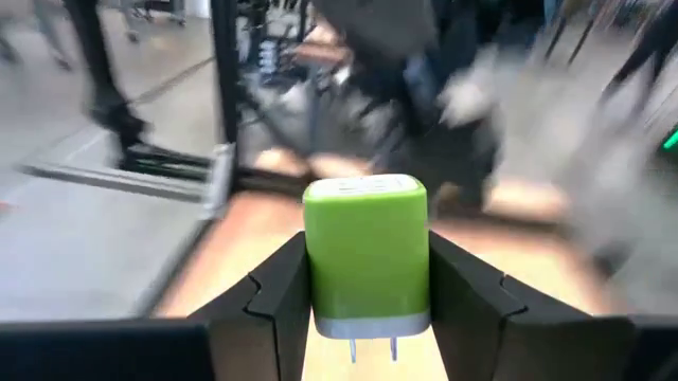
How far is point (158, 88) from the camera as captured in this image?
3329 mm

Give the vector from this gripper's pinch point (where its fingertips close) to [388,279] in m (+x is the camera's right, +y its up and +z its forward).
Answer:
(0.002, -0.004, -0.022)

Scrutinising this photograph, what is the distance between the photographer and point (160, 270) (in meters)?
0.556

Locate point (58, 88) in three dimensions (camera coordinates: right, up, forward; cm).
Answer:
(-246.4, 88.9, 301.3)

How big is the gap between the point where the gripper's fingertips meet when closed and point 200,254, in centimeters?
54.8

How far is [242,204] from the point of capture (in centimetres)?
71.2

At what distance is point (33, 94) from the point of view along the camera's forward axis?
2867mm

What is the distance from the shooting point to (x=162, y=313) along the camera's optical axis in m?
0.492

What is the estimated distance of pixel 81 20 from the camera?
23.42 inches

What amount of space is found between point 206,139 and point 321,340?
2443 millimetres

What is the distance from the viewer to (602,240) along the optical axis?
7.038 ft

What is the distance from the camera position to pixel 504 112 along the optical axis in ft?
12.316

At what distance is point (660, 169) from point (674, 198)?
1.708 ft

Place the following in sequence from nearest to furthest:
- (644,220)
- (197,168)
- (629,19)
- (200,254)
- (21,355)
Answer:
(21,355) → (200,254) → (197,168) → (644,220) → (629,19)

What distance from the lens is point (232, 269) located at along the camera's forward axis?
57.0 centimetres

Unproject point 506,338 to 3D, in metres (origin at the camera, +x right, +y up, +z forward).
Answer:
(0.029, -0.026, 0.059)

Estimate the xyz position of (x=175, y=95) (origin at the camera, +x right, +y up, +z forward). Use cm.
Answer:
(-153.7, 88.3, 324.3)

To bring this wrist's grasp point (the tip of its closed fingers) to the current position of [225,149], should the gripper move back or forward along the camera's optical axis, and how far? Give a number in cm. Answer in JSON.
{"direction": "forward", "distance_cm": 58.0}

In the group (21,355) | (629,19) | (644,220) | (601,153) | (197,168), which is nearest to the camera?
(21,355)

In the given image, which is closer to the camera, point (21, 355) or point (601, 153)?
point (21, 355)

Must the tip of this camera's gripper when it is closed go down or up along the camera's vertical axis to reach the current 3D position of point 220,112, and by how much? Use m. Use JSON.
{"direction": "up", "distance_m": 0.163}

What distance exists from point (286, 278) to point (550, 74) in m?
6.092

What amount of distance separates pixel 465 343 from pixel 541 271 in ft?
2.228

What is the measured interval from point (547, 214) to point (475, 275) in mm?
815

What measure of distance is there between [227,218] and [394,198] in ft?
2.073

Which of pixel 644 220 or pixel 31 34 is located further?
pixel 31 34

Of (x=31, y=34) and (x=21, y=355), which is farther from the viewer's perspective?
(x=31, y=34)
